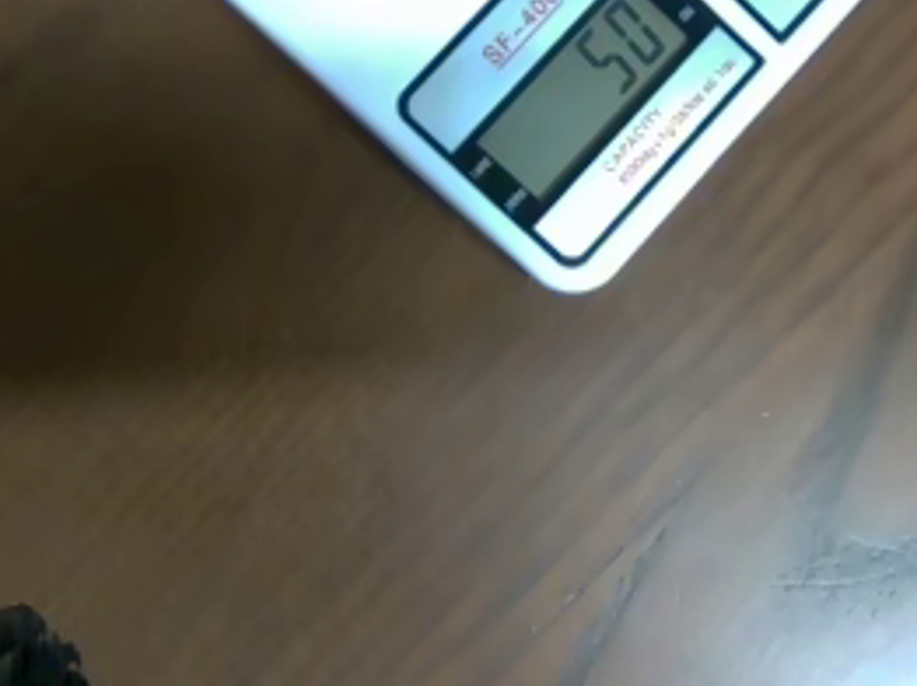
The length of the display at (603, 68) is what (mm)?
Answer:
roughly 52 millimetres
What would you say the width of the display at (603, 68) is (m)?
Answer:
roughly 0.020 metres
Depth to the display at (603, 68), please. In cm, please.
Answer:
roughly 26.2 centimetres
